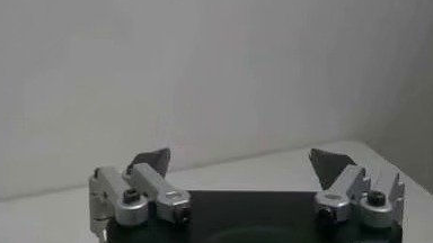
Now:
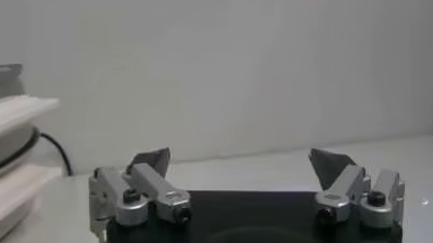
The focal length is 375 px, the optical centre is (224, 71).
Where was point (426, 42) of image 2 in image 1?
[339, 55]
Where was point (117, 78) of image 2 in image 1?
[21, 97]
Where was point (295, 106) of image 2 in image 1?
[215, 121]
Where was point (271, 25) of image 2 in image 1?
[187, 39]
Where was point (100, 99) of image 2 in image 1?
[2, 121]
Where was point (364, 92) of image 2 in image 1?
[282, 105]
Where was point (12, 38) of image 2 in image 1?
out of view
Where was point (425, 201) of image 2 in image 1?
hidden
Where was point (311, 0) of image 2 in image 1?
[228, 14]
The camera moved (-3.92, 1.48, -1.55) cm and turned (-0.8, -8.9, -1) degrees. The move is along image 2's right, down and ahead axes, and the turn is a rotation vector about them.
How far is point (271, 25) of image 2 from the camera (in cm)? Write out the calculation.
Match in image 1: (187, 39)
Lens distortion: small
With the camera's turn undone = (187, 39) rotated by (0.8, 8.9, 1) degrees = (246, 34)
Disparity in x = 246 - 271 = -25 px
Pixels from centre = 246 - 224 = 22 px
Depth = (focal length · move right - pixels from centre · move ahead) / disparity = (375 · (-3.92) - 22 · (-1.55)) / (-25) = (-1470 - (-34.1)) / (-25) = -1435.9 / (-25) = 57.4 cm
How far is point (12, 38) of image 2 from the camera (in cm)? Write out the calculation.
Match in image 1: out of view, so can't triangulate
Depth by eye ≈ 62.3 cm
